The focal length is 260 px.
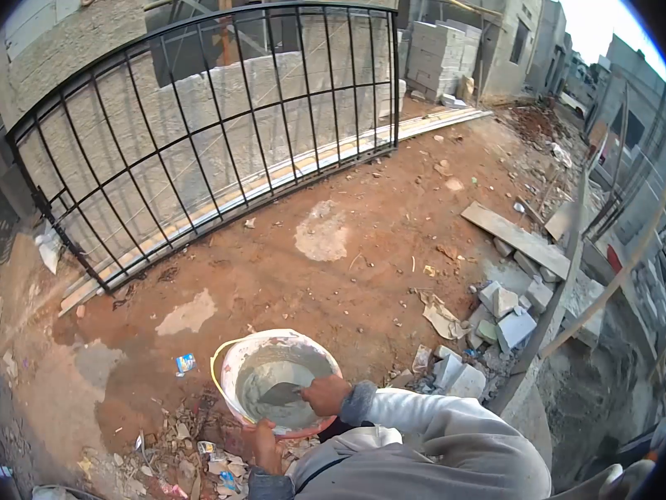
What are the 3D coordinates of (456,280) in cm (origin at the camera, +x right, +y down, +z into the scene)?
(93.4, 22.3, 176.8)

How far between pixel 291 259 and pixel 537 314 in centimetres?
199.7

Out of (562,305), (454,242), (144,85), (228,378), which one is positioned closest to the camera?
(228,378)

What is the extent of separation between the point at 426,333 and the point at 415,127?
257.3 centimetres

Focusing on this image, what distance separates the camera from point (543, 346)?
113.1cm

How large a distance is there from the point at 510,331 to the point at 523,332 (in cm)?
11.0

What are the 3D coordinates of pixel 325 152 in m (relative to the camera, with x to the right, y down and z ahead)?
(-0.061, -0.885, 2.205)

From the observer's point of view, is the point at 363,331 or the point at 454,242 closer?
the point at 363,331

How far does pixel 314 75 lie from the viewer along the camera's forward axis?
5.842 ft

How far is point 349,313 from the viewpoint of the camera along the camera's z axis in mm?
1561

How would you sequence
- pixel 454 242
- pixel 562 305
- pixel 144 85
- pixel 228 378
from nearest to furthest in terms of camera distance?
1. pixel 228 378
2. pixel 144 85
3. pixel 562 305
4. pixel 454 242

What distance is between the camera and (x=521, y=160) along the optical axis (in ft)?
10.075

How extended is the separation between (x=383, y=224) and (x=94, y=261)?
246.2cm

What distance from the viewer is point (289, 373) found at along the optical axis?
0.668m

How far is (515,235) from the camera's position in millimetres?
1876

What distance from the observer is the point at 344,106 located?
214.4 cm

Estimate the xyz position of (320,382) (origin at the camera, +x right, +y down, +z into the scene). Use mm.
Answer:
(-23, 273, 479)

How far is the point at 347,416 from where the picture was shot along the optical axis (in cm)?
40.1

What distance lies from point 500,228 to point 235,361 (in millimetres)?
2333

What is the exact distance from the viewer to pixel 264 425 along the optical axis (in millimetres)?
425

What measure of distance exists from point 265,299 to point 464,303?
1380 mm

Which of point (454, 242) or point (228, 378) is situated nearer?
point (228, 378)

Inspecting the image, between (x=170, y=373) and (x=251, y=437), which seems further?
(x=170, y=373)
